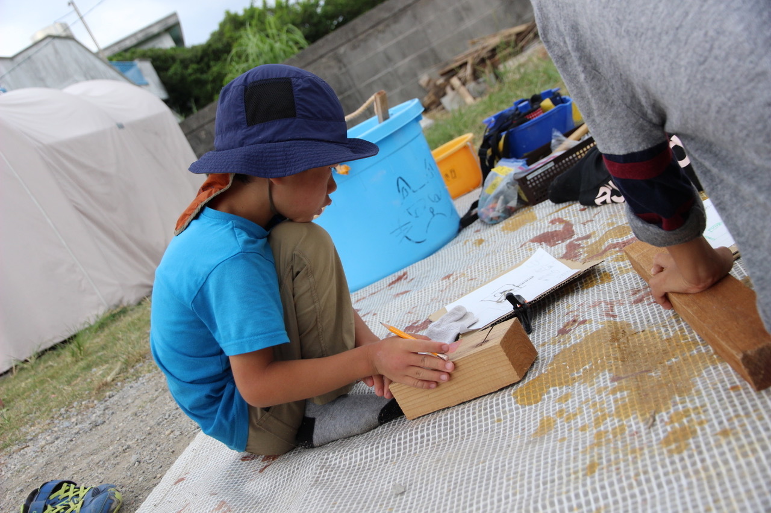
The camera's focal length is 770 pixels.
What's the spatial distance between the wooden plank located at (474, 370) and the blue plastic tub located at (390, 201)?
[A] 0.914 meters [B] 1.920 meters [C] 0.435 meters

[A]

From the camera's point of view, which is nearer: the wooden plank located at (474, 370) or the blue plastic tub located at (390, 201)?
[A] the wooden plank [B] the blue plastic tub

[A]

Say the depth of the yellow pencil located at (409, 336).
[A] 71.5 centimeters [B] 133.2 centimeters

[B]

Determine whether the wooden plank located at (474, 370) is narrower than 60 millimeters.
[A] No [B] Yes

[A]

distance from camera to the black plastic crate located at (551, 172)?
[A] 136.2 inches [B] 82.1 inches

[B]

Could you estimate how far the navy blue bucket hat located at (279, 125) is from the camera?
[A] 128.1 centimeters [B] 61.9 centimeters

[A]

